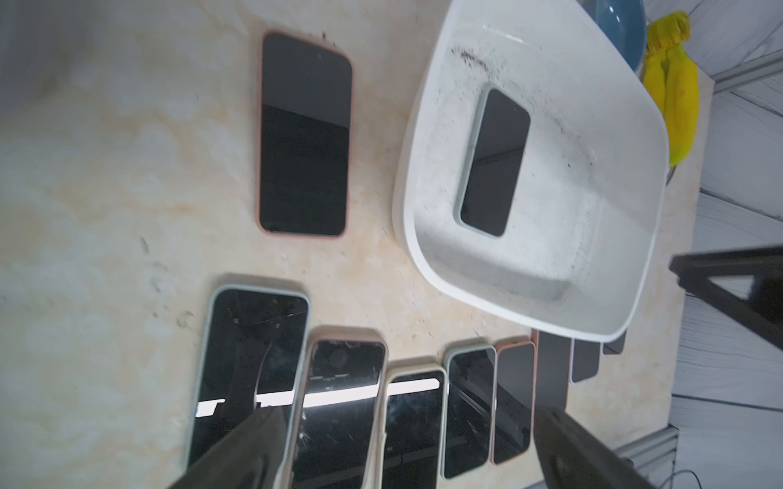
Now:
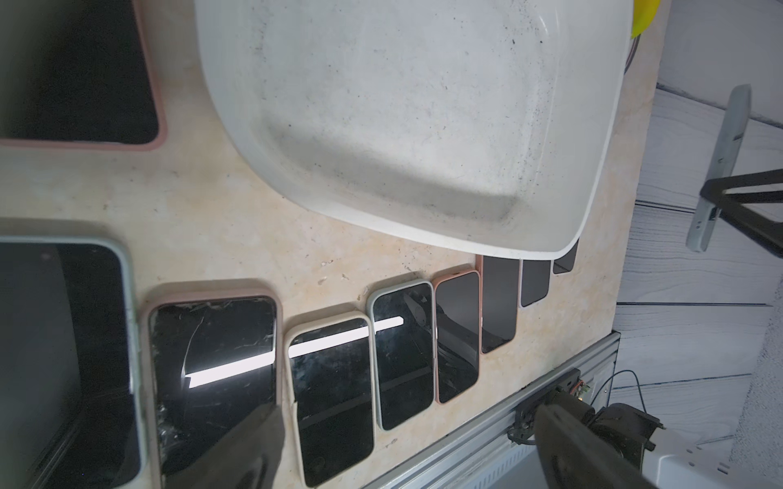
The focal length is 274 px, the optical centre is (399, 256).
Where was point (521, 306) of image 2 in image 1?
[572, 381]
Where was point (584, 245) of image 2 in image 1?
[633, 330]
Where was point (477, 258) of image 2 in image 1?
[533, 331]
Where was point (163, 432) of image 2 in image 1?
[300, 435]
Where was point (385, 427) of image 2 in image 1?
[446, 475]
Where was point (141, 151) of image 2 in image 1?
[330, 239]
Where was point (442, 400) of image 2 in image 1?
[495, 460]
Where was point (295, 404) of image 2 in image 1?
[385, 434]
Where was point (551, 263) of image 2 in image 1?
[600, 344]
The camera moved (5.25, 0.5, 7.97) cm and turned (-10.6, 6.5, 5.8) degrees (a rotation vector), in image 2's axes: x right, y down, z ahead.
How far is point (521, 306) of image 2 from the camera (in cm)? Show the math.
In image 1: (572, 381)
Lens distortion: small, but non-square pixels can throw off triangulation
Estimated depth ≈ 39.5 cm
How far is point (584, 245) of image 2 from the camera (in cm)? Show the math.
In image 1: (633, 330)
Lens distortion: small
Without the rotation = (633, 330) rotated by (10.6, -6.5, -5.8) degrees = (582, 254)
Shift in y = 254 − 245 = 9 px, too small to triangulate
Estimated depth ≈ 47.6 cm
